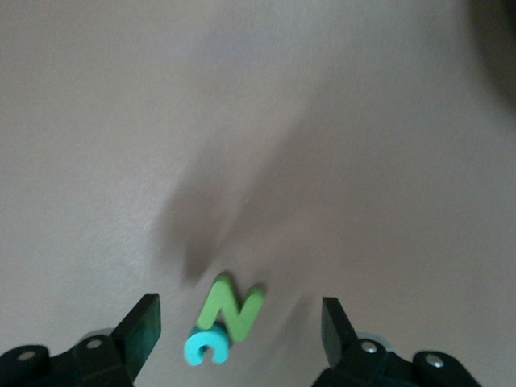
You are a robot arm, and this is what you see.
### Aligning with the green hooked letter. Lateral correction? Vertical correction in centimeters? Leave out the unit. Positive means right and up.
-1.1, 0.6

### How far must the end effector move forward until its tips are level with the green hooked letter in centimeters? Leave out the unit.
0.8

